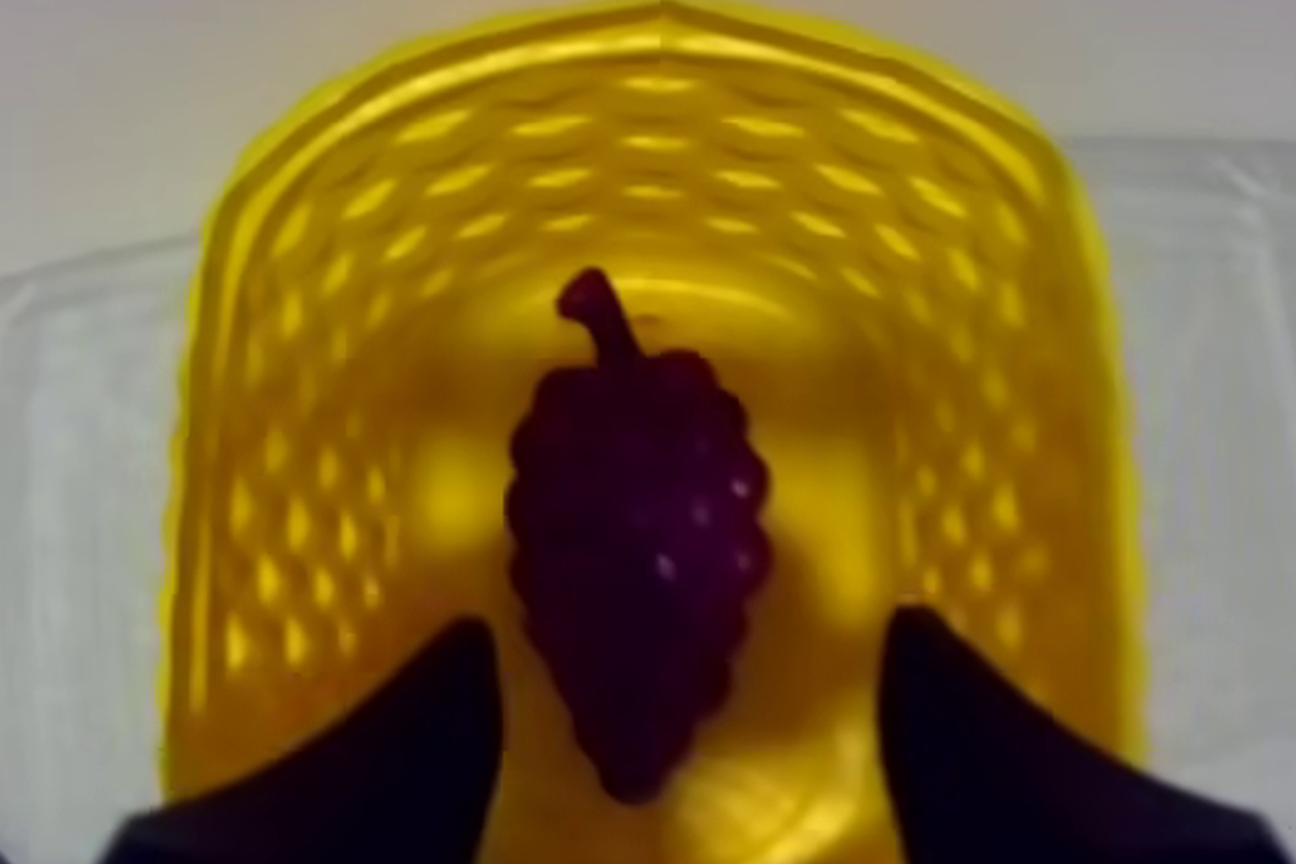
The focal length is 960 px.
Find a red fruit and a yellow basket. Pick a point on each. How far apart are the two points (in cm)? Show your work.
Red fruit: at (639, 489), depth ≈ 21.5 cm
Yellow basket: at (823, 207), depth ≈ 23.5 cm
Offset across the image ≈ 8.2 cm
Depth offset = 23.5 - 21.5 = 2.0 cm
Straight-line distance = √(offset across the image² + depth offset²) = √(8.2² + 2.0²) = 8.4 cm
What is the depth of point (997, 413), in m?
0.21
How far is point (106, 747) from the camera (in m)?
0.23
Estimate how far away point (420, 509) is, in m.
0.25
